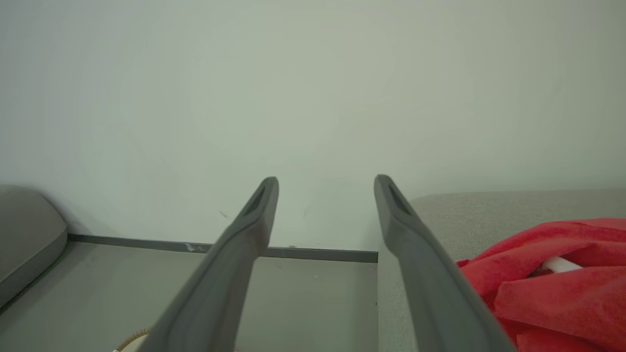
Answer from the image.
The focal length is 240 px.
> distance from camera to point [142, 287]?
Somewhere near 29.1 in.
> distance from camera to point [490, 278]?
Somewhere near 8.0 in.
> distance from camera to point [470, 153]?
Somewhere near 18.0 in.
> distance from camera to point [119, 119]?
Somewhere near 23.9 in.
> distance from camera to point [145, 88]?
Somewhere near 21.2 in.
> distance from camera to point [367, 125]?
Somewhere near 18.6 in.
